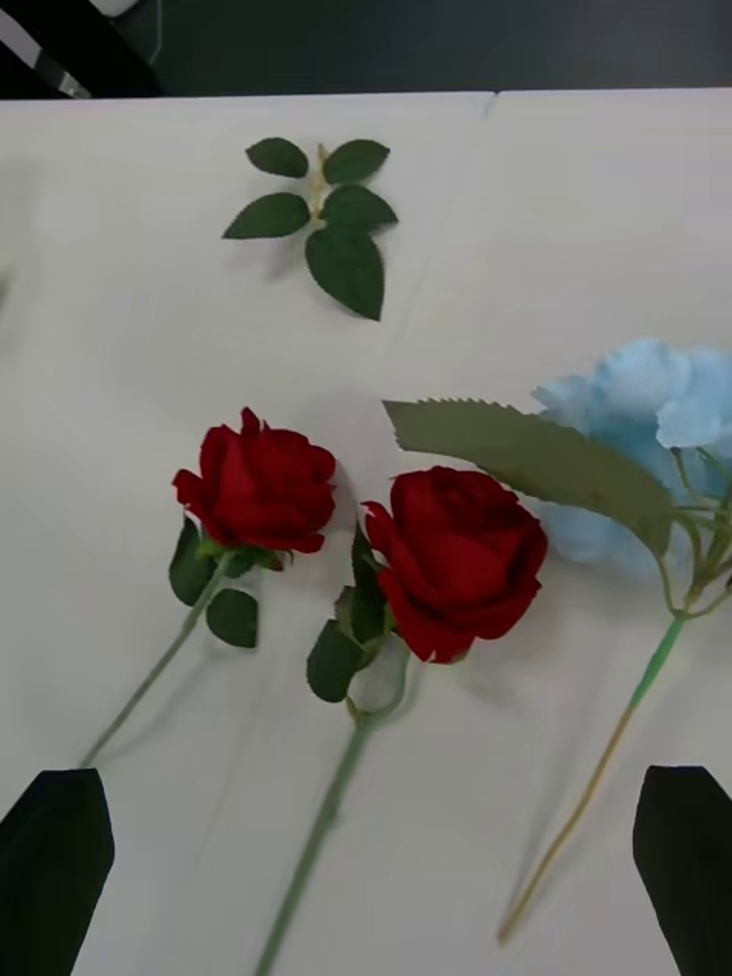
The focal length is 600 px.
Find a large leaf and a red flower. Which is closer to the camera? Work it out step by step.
Large leaf: pixel (522, 452), depth ≈ 20.0 cm
Red flower: pixel (456, 560), depth ≈ 25.4 cm
Compare the depths: 20.0 < 25.4
Closer: large leaf
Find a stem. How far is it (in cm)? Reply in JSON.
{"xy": [189, 626], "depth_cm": 37.0}
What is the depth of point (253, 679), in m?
0.369
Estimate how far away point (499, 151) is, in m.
0.346
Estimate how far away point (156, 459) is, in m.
0.444
